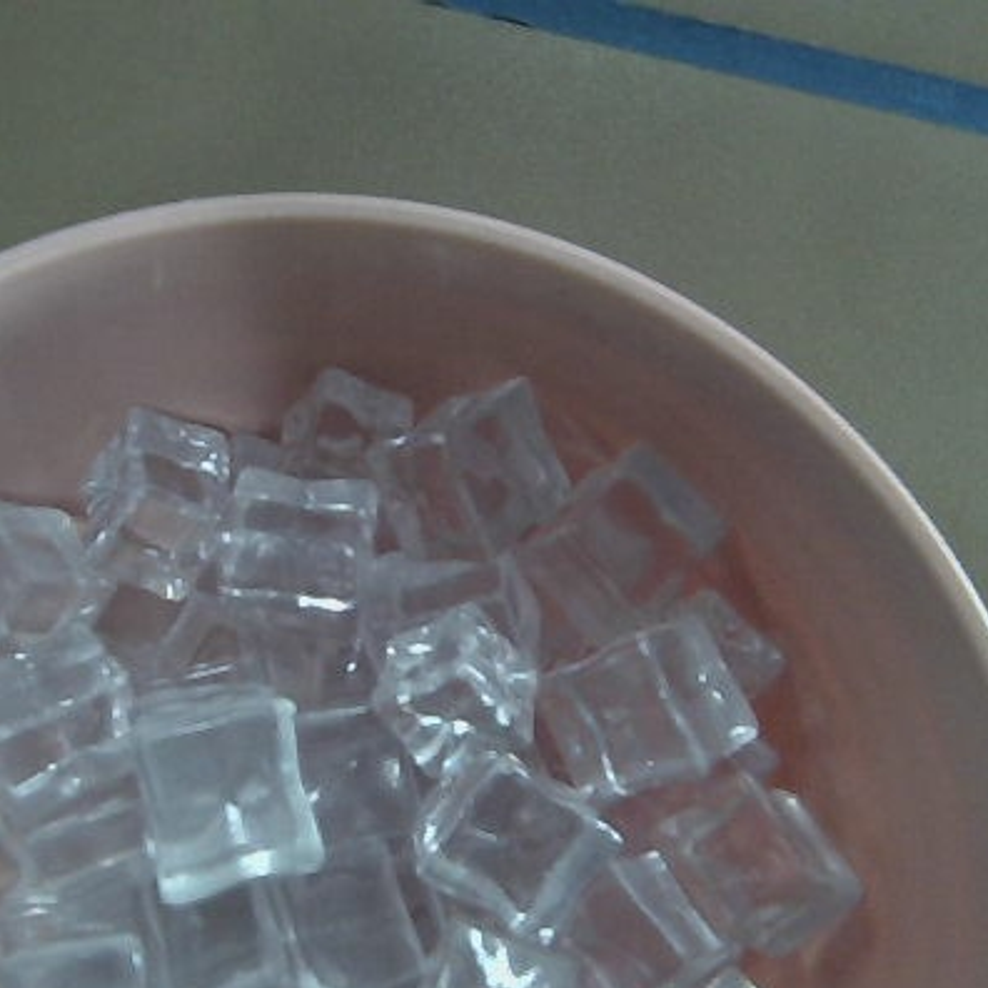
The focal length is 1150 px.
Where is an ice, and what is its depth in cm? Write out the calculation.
Location: (310, 824)
Edge pixels: (203, 687), (243, 885)
Apparent size = sqrt((243 - 203)^2 + (885 - 687)^2) = 202 px
True size: about 3.3 cm
Depth = focal length * true size / apparent size = 1150 * 3.3 / 202 = 18.8 cm
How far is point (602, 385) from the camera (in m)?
0.17
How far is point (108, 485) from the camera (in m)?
0.20
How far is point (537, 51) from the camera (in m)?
0.25
